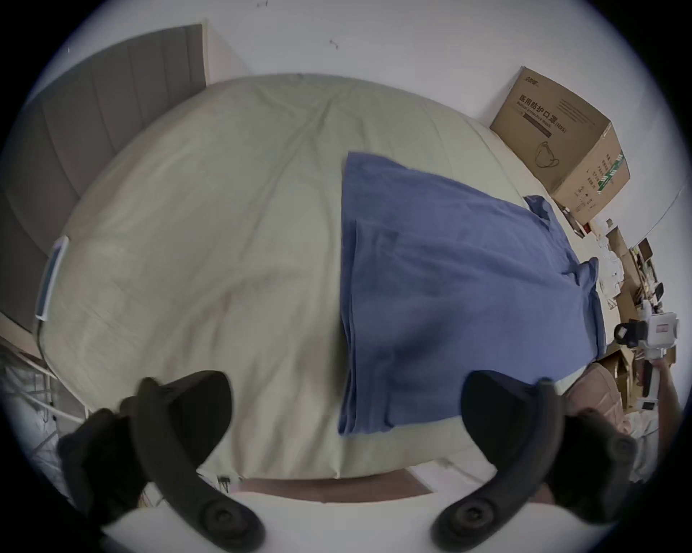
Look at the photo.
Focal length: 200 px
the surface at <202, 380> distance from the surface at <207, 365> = 14.6 cm
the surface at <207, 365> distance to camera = 16.0 cm
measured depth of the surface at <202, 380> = 5.5 cm
